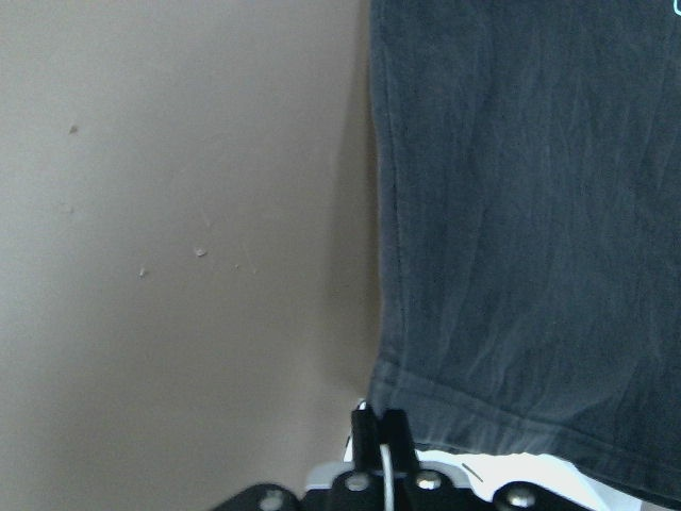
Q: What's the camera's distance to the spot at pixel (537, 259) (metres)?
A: 0.230
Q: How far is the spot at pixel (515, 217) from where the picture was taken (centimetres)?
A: 22.8
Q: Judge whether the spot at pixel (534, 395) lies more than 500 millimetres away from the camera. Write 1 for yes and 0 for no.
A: 0
